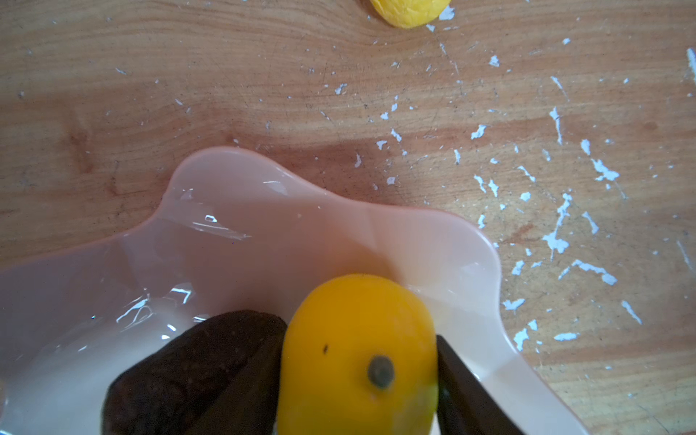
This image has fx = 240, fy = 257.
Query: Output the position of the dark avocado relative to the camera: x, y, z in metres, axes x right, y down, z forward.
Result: (-0.059, 0.051, 0.087)
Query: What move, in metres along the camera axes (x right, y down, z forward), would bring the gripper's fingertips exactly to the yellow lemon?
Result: (0.002, -0.013, -0.024)
